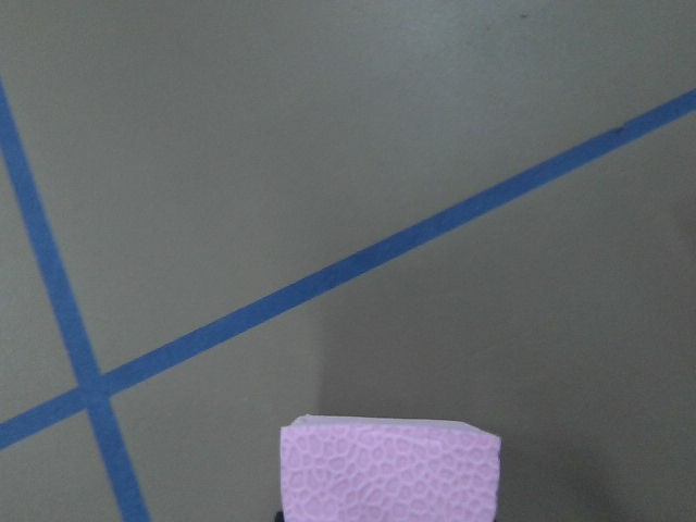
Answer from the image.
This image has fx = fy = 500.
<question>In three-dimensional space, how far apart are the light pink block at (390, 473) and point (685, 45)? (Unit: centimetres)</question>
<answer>The direct distance between the light pink block at (390, 473) and point (685, 45) works out to 26cm.</answer>
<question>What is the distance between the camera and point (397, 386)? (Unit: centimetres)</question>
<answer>Looking through the camera, point (397, 386) is about 22cm away.</answer>
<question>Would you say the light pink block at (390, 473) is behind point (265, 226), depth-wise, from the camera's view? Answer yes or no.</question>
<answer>No.</answer>
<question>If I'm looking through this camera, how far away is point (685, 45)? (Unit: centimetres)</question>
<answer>The camera is separated from point (685, 45) by 26cm.</answer>
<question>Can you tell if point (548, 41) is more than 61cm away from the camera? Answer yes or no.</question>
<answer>No.</answer>
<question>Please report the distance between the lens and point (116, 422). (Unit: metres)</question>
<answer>Relative to the camera, point (116, 422) sits at a depth of 0.21m.</answer>
